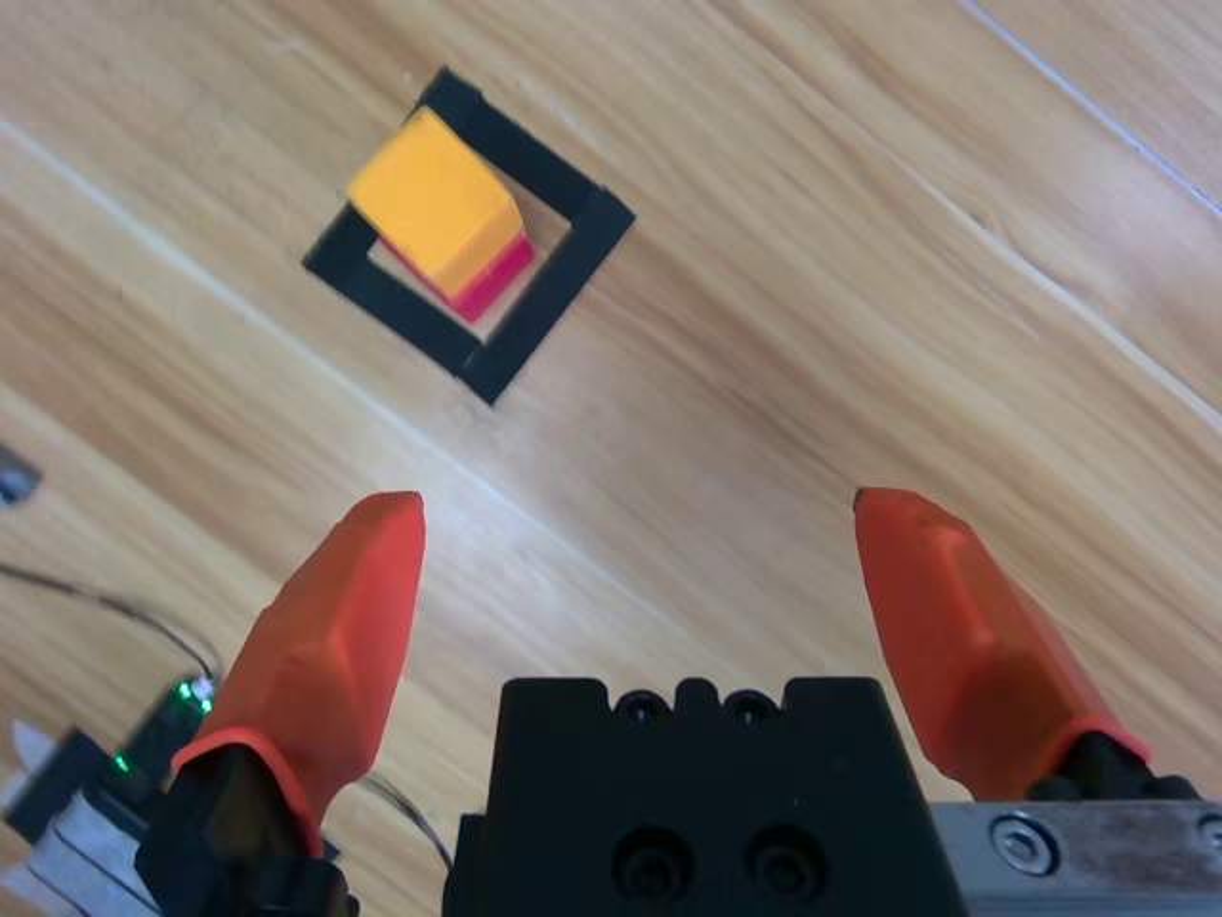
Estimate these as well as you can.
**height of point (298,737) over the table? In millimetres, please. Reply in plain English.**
Its height is 237 millimetres.

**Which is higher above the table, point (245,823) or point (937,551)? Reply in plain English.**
It's point (245,823).

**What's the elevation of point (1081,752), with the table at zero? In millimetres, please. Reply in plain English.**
Its height is 239 millimetres.

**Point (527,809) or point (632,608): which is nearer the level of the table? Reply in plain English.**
It's point (632,608).

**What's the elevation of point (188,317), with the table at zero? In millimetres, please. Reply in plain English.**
Its height is 0 millimetres.

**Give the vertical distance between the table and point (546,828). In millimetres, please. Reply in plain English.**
It's 260 millimetres up.

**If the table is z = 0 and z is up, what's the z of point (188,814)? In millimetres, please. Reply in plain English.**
Its height is 253 millimetres.

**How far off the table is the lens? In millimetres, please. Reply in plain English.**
The camera is at 324 millimetres.

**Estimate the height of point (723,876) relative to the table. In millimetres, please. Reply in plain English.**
Its height is 264 millimetres.

